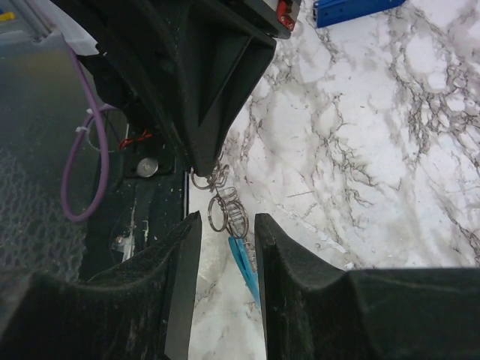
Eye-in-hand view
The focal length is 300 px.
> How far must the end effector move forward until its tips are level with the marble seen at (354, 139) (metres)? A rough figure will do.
0.20 metres
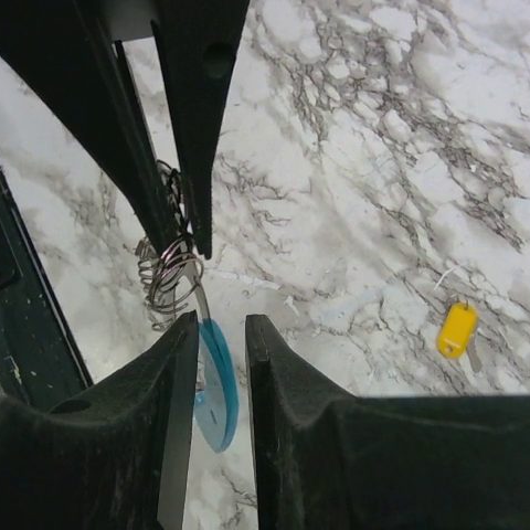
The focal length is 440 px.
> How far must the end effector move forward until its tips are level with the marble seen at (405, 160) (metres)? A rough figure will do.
0.26 metres
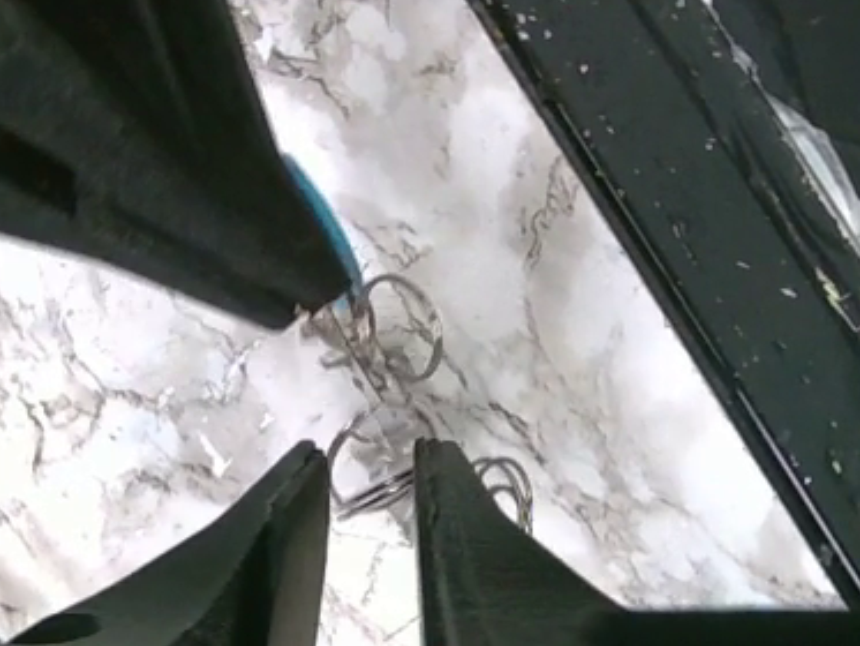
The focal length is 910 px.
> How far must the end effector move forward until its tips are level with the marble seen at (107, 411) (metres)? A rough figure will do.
0.13 metres
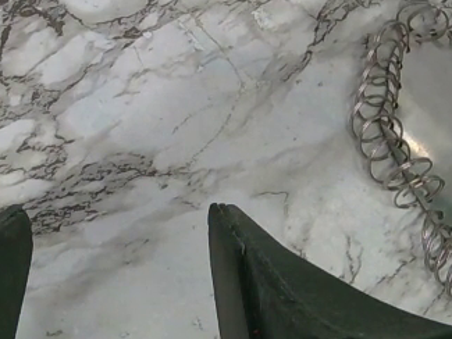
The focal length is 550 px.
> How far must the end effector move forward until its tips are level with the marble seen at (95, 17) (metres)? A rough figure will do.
0.11 metres
